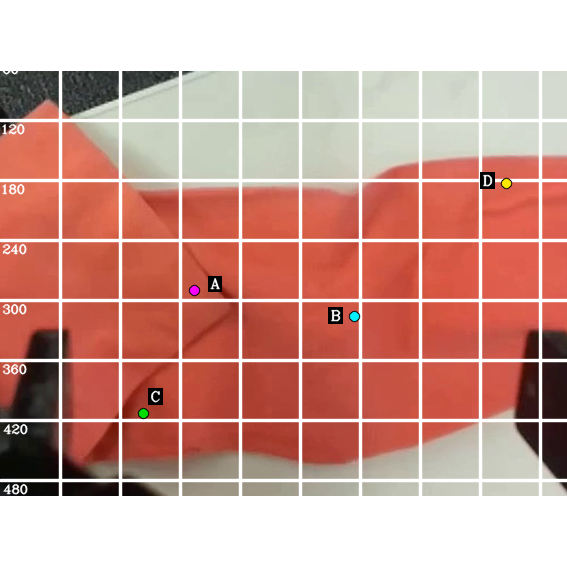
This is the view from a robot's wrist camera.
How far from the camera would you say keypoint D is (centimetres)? 31.9 cm
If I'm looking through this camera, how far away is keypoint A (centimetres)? 31.6 cm
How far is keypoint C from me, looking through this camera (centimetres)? 32.7 cm
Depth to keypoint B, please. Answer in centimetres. 32.0 cm
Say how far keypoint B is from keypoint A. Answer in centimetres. 6.0 cm
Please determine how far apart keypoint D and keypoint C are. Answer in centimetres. 16.1 cm
